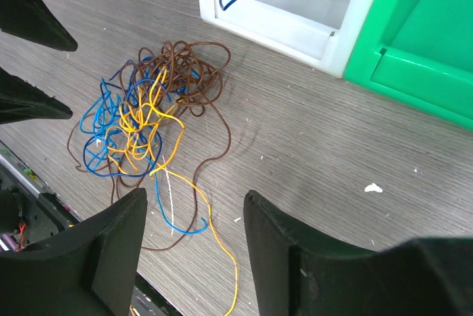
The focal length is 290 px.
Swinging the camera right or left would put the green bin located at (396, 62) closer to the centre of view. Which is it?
Right.

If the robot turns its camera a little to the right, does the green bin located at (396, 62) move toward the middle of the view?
Yes.

